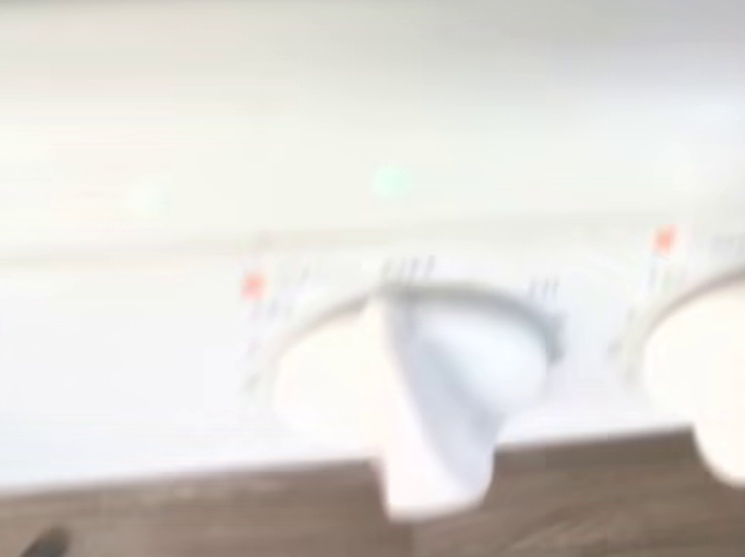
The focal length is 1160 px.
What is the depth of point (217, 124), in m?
0.170
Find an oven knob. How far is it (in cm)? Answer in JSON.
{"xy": [411, 378], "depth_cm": 20.0}
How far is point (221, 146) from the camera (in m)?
0.172
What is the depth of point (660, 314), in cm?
22.1
